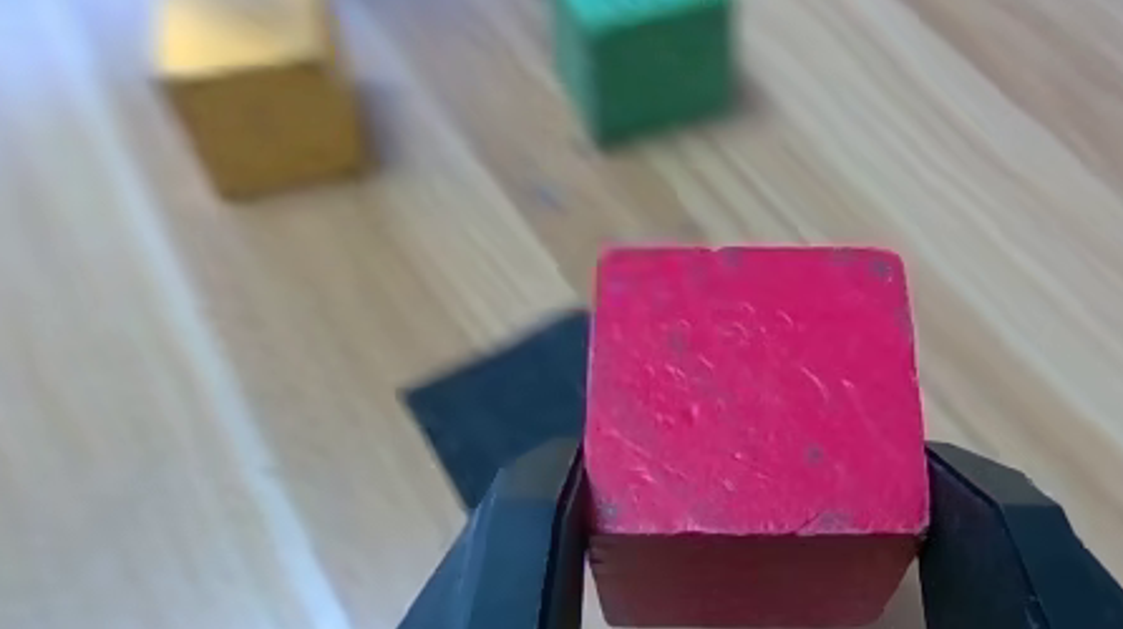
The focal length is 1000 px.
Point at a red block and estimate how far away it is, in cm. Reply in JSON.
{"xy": [754, 446], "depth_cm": 11.8}
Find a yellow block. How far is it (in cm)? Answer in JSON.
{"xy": [250, 51], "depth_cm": 23.0}
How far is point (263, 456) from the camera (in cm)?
22.2
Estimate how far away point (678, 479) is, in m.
0.116
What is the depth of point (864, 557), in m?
0.120
